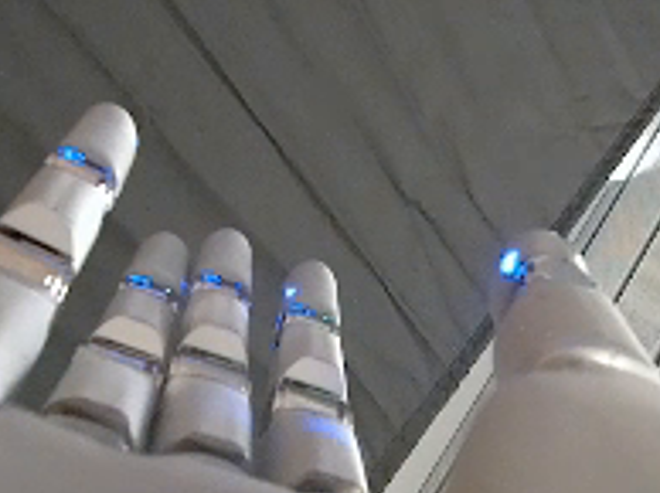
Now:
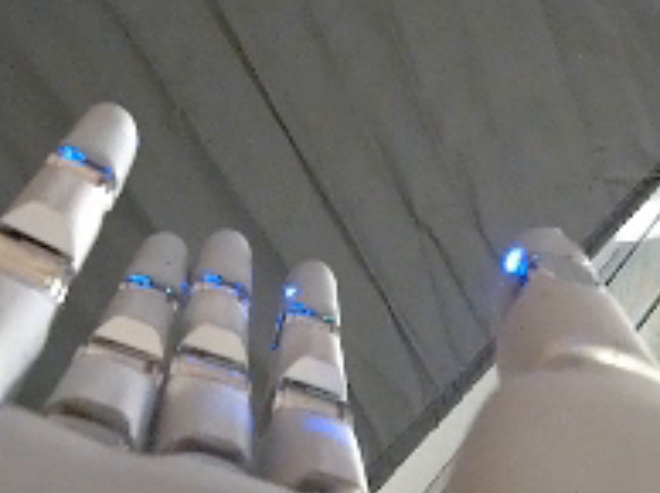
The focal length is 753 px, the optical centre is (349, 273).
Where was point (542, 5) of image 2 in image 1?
out of view
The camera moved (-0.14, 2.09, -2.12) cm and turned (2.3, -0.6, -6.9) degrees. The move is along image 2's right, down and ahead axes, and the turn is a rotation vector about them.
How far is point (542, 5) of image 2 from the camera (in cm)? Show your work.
In image 1: out of view, so can't triangulate
Depth ≈ 102.5 cm
